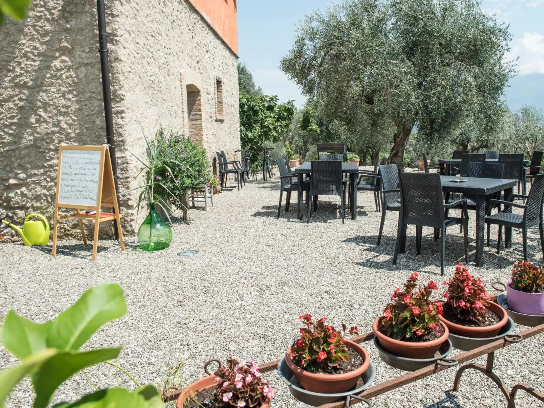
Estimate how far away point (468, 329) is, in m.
1.746
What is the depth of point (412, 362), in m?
1.602
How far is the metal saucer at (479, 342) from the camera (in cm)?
174.4
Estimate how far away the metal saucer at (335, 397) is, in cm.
146.0
